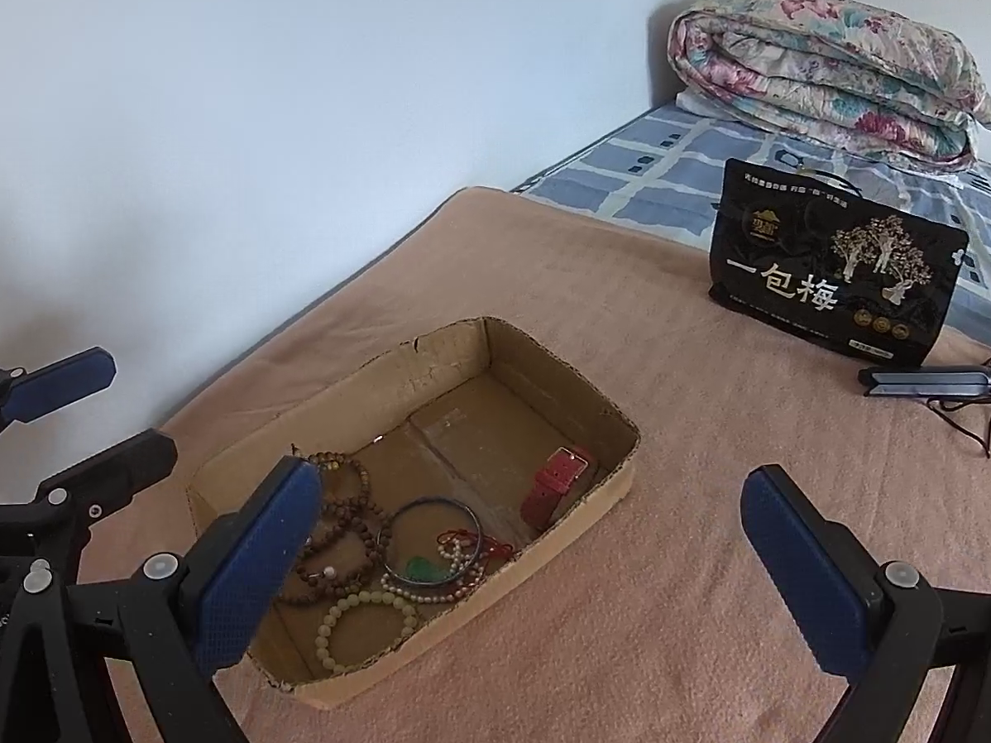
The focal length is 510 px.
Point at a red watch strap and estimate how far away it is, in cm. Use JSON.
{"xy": [557, 478], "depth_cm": 27.3}
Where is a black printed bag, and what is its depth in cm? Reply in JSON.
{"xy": [838, 270], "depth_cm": 39.1}
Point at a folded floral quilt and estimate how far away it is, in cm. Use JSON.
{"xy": [827, 77], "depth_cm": 83.4}
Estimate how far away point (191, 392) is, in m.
0.423
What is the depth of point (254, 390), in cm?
41.4
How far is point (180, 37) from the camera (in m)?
0.303
